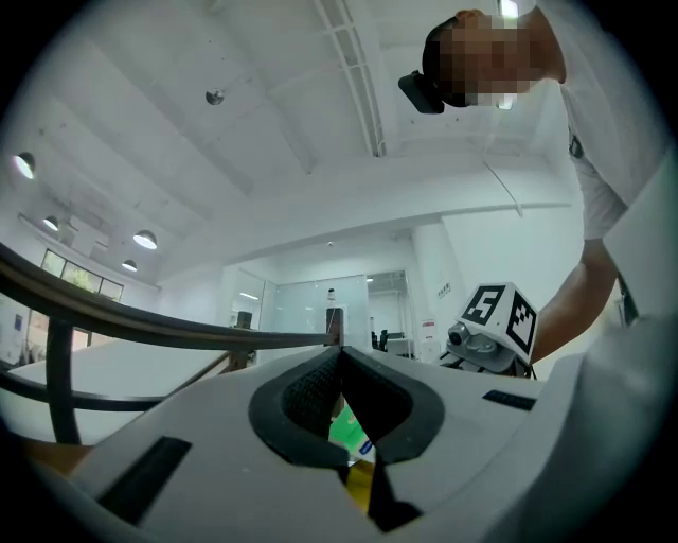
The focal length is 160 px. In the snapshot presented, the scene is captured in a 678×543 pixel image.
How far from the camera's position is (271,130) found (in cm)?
205.0

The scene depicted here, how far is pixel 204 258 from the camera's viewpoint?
3023 mm

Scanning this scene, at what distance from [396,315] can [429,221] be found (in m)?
3.56

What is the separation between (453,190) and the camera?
1.80 meters

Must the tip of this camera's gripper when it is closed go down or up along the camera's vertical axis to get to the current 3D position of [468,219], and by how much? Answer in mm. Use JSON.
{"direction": "up", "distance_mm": 701}

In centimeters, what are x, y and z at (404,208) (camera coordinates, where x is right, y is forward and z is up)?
(81.2, 192.9, 80.5)

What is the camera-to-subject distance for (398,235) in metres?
4.03

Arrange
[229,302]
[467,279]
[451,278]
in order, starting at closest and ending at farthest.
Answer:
[467,279] < [451,278] < [229,302]

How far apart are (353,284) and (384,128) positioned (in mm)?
3307

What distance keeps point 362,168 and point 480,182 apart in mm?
1846

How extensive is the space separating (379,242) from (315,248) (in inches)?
73.87

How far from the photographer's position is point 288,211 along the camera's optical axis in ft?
8.37

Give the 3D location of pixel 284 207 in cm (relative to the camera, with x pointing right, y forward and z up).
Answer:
(-100.4, 262.7, 111.0)

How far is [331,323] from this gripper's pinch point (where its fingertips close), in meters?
1.60

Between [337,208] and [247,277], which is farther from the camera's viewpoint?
[247,277]

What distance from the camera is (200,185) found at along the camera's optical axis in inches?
102.12

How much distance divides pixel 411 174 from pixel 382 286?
361.7 cm

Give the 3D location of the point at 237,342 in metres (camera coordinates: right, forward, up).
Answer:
(-0.353, 0.464, -0.244)

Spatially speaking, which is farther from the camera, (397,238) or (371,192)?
(397,238)

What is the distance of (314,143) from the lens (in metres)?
2.36

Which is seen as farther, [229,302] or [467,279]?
[229,302]

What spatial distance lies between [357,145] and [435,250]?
7.350 ft

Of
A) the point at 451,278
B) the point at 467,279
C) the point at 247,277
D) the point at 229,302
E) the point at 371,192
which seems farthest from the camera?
the point at 247,277

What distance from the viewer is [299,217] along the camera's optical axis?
7.940 feet

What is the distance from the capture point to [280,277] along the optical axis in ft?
15.47

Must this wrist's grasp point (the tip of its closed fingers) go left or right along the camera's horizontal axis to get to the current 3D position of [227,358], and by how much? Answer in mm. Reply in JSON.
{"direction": "left", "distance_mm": 1635}

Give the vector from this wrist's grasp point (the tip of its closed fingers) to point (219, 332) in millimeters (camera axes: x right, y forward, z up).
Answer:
(-384, 298, -139)
